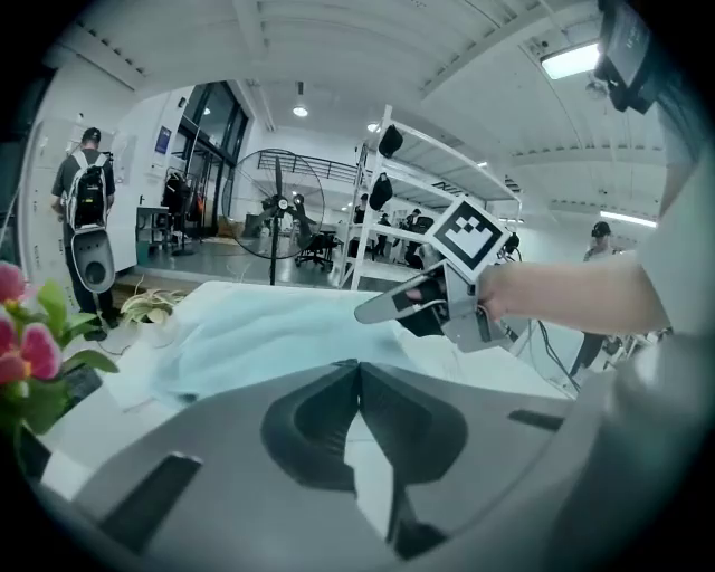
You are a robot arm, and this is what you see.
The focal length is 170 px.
Quick one: depth of the point at 380,168, in meters? Digits only.
Answer: 1.07
Is the point at 349,192 farther from the camera than the point at 489,201? Write 1 for yes and 0 for no.
Answer: 1
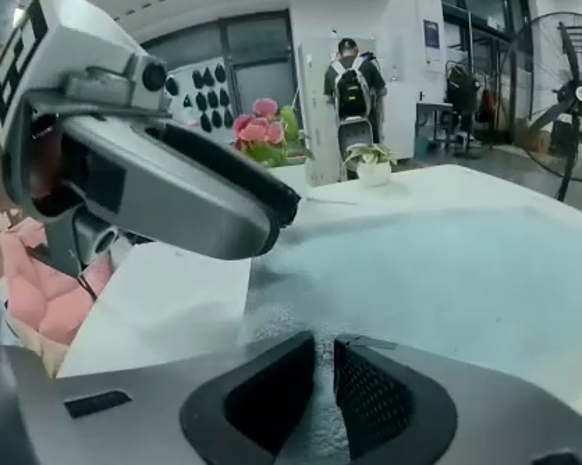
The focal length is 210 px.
Quick one: depth of the point at 482,227, in meters? Digits only.
Answer: 0.18
Is the point at 177,78 farther from the camera than the point at 373,178? Write 1 for yes and 0 for no.
Answer: 1
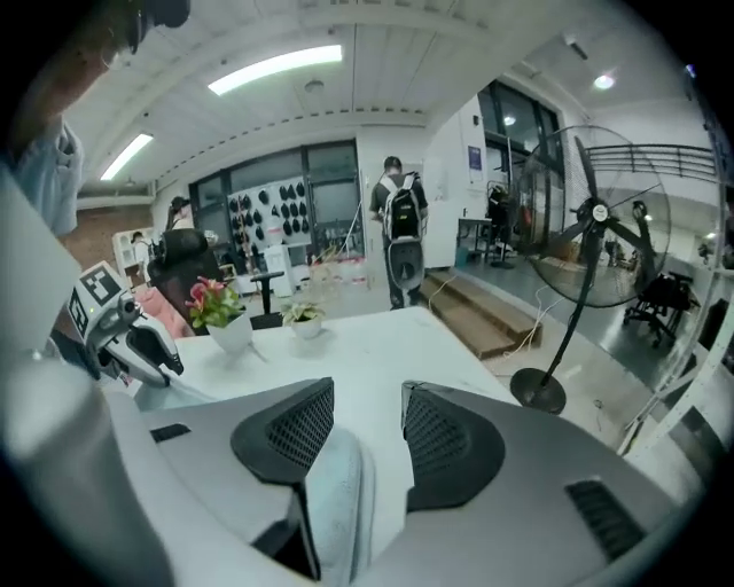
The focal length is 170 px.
Quick one: depth of the point at 343,242, in meters? Digits only.
Answer: 3.06
